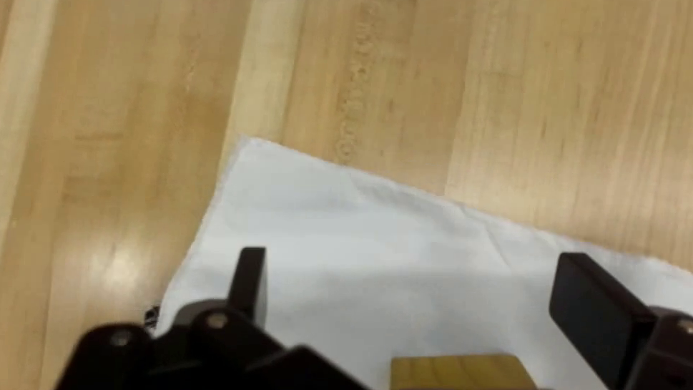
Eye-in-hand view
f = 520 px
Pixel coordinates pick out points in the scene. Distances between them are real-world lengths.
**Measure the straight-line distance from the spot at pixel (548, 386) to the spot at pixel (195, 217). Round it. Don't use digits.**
seventeen centimetres

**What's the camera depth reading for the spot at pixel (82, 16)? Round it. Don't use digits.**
twenty-seven centimetres

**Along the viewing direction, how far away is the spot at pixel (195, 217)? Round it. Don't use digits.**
twenty-five centimetres

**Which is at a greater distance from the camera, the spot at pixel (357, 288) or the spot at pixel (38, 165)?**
the spot at pixel (38, 165)

